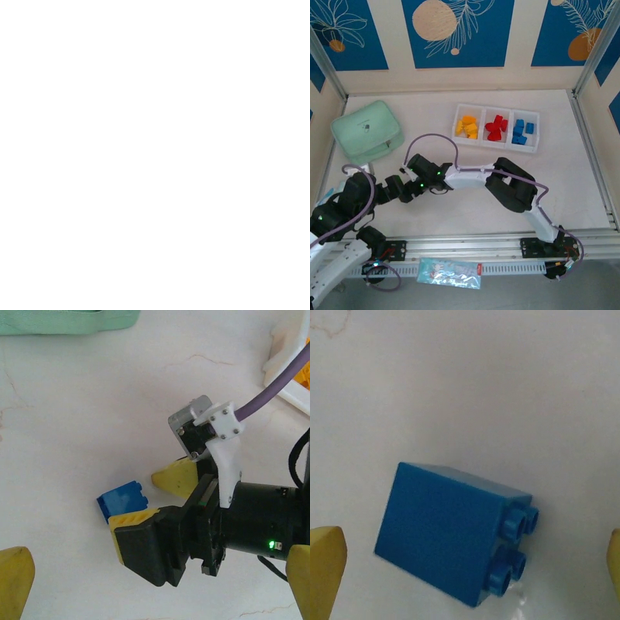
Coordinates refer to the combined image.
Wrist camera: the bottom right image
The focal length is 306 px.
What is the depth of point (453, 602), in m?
0.116
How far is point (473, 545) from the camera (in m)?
0.084
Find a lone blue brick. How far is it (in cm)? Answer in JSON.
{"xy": [439, 531], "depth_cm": 8.8}
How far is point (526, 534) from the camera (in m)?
0.100
